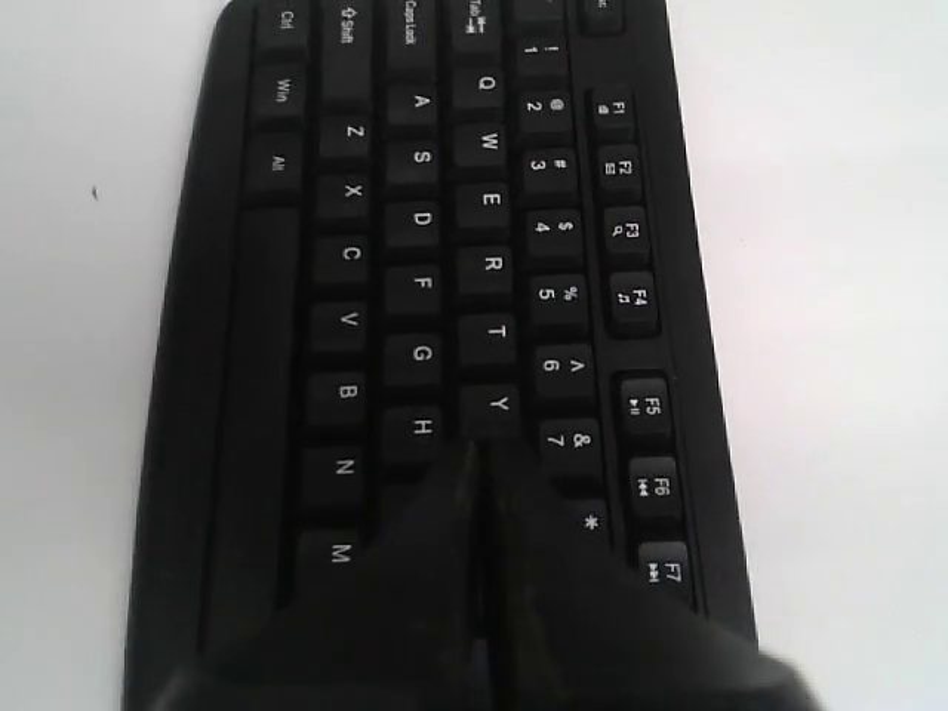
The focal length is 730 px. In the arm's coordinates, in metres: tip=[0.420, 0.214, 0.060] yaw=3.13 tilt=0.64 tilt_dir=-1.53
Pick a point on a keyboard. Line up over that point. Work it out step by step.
Keyboard: at (436, 237)
Going straight down, the gripper lands at: (482, 534)
Offset right in the picture ~ -0.013 m
Offset up in the picture ~ 0.076 m
Picture right, in the arm's axes = (cos(yaw), sin(yaw)) = (cos(3.13), sin(3.13)) = (-1.000, 0.012)
Picture up, in the arm's axes = (-sin(yaw), cos(yaw)) = (-0.012, -1.000)
Move = offset right * picture right + offset up * picture up = -0.013 * (-1.000, 0.012) + 0.076 * (-0.012, -1.000) = (0.012, -0.076) m
Goal = tip + move = (0.420, 0.214) + (0.012, -0.076) = (0.432, 0.138) m
Distance to move = sqrt(0.012**2 + (-0.076)**2) = 0.077 m
Already lined up (within 0.02 m)? 0.077 >= 0.02, so no
